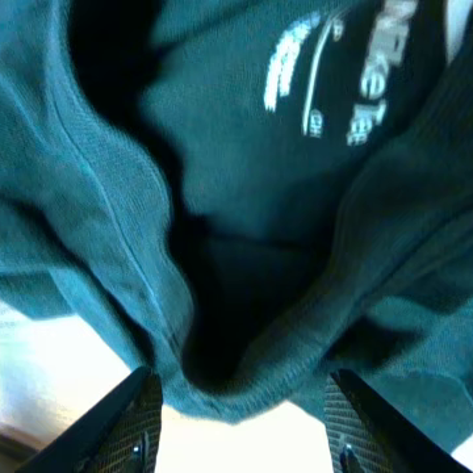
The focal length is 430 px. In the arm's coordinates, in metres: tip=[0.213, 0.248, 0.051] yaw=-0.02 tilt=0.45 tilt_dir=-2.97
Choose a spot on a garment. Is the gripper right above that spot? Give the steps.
Garment: at (302, 195)
Going straight down, the gripper lands at: (271, 340)
Offset right in the image ~ -0.006 m (measured in the arm's xy plane; from this camera angle, the point appears right of the landing spot)
Offset up in the image ~ 0.026 m
Image right, in the arm's axes = (cos(yaw), sin(yaw)) = (cos(-0.02), sin(-0.02)) = (1.000, -0.020)
Image up, in the arm's axes = (-sin(yaw), cos(yaw)) = (0.020, 1.000)
Move = offset right * image right + offset up * image up = -0.006 * (1.000, -0.020) + 0.026 * (0.020, 1.000) = (-0.005, 0.026) m
New position = tip + move = (0.213, 0.248) + (-0.005, 0.026) = (0.208, 0.274) m
Distance to move = sqrt((-0.005)**2 + 0.026**2) = 0.026 m
Lined up (within 0.02 m)? 0.026 >= 0.02, so no
